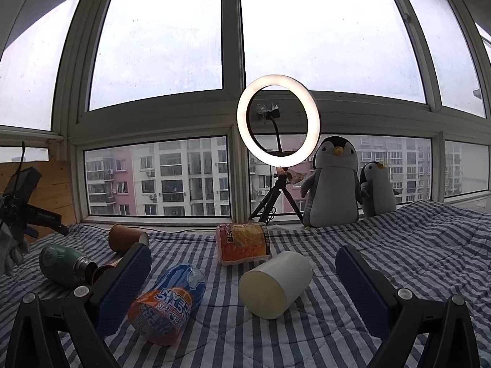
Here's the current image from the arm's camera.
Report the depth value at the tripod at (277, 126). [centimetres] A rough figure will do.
67 cm

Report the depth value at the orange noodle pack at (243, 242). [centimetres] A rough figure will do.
41 cm

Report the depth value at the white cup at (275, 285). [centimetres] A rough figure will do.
25 cm

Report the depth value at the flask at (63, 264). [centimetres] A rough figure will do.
27 cm

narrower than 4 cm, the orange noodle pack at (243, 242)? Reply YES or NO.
NO

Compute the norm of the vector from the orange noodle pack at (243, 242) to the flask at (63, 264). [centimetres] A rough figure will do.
35 cm

